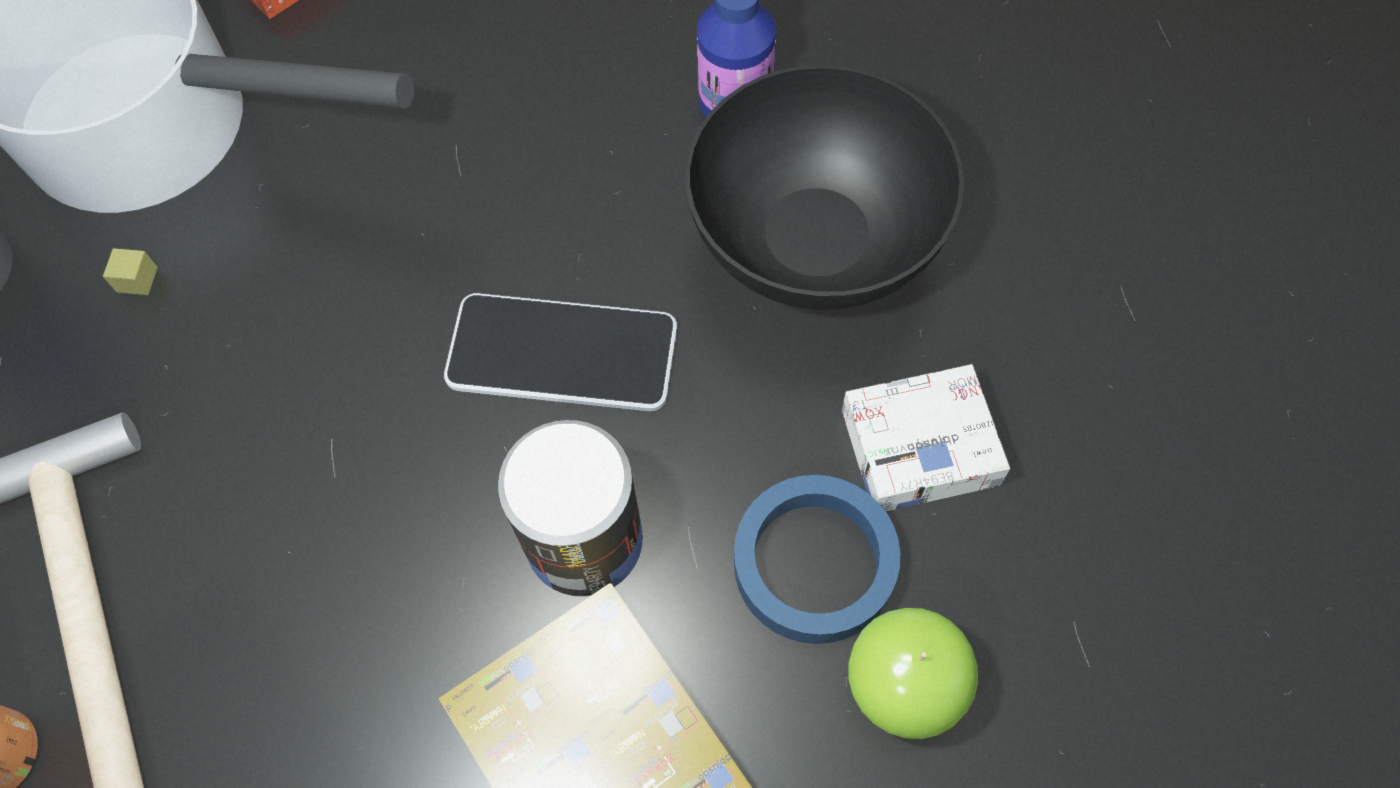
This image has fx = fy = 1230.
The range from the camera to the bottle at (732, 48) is 0.835 meters.
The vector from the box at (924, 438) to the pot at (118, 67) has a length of 0.671 meters.
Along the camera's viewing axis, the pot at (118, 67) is 0.939 meters out.
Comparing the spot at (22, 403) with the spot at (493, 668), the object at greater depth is the spot at (22, 403).
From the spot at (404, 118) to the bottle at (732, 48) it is 0.259 meters.
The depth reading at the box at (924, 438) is 0.768 meters.
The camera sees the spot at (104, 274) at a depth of 0.839 meters.
